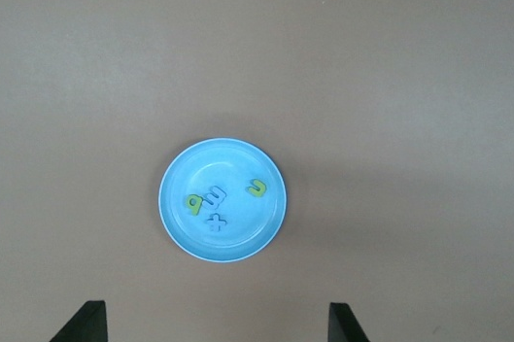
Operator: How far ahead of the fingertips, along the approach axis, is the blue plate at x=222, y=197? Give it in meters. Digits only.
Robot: 0.449
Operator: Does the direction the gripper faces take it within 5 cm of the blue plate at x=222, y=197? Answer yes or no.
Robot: Yes.
